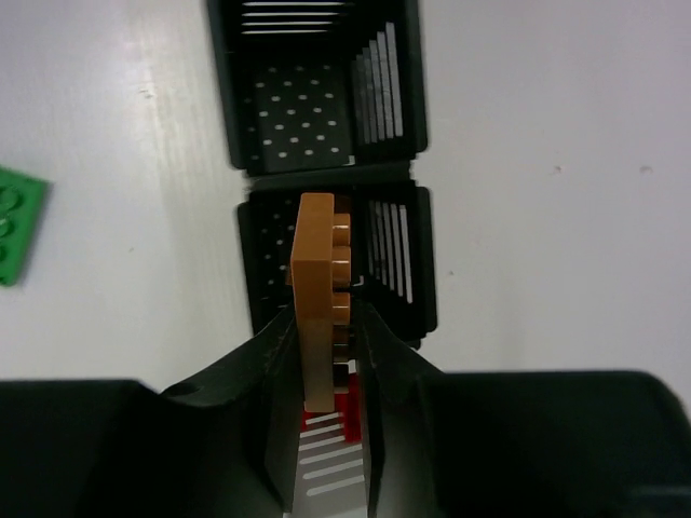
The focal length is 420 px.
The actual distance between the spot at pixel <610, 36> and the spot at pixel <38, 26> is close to 37.1 cm.
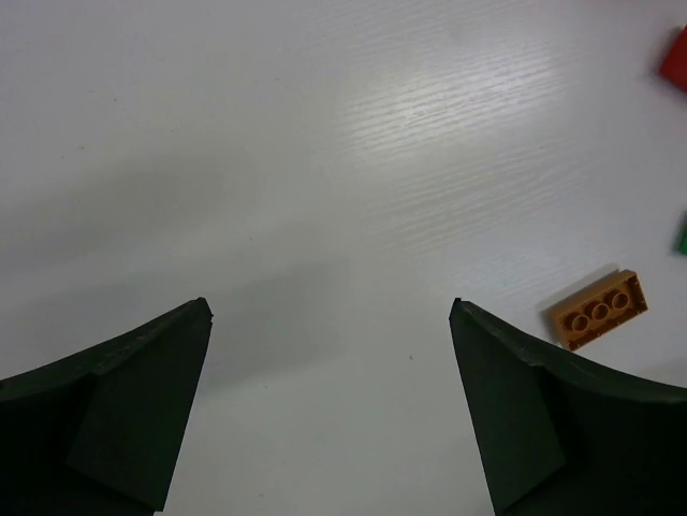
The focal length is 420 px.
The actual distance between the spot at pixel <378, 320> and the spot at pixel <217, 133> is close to 15.3 cm.
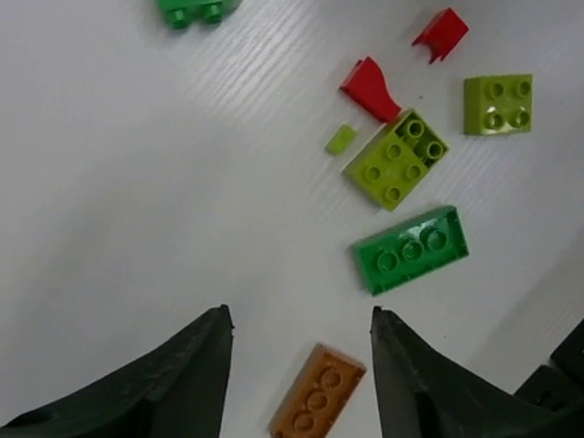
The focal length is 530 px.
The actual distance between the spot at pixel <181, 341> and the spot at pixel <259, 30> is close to 20.1 cm.
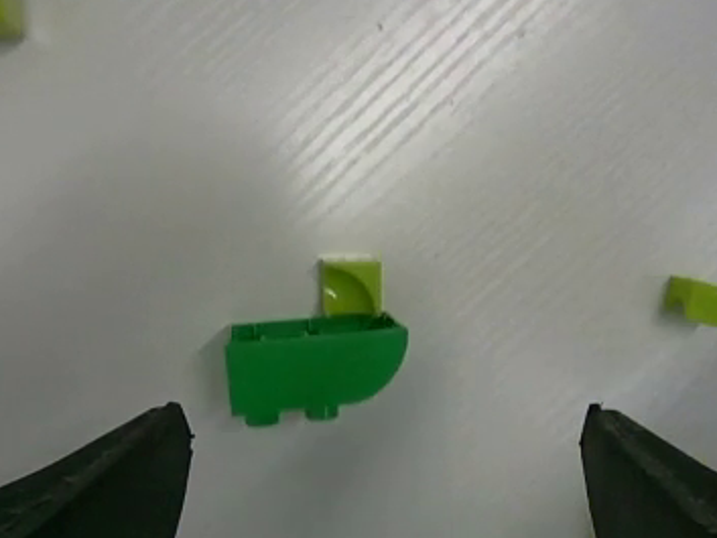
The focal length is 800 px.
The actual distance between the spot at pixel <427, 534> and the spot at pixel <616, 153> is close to 13.3 cm.
